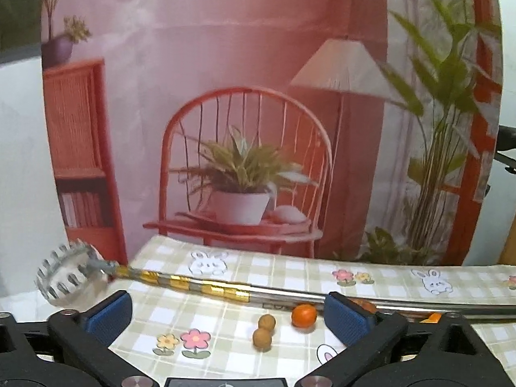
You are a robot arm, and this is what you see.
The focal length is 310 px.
Q: What is the depth value of the checked tablecloth at column 167, row 313?
A: I'd estimate 17.5 inches.
Q: How broad is the small orange at column 304, row 316?
A: Best guess: 1.5 inches.
Q: Camera distance of the small orange at column 304, row 316?
A: That's 16.0 inches.
